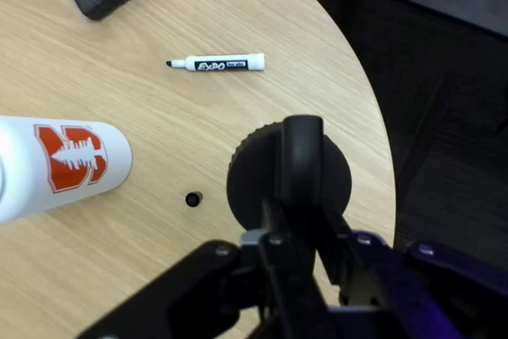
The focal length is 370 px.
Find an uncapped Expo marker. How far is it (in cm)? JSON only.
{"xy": [221, 62], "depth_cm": 43.0}
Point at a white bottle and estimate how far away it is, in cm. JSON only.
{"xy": [19, 167], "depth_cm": 28.9}
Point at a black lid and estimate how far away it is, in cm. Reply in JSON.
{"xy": [303, 157], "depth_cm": 16.7}
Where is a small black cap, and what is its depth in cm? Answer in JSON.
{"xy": [192, 198], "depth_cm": 45.1}
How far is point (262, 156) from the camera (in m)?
0.201
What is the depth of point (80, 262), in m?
0.513
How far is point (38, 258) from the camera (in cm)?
52.3
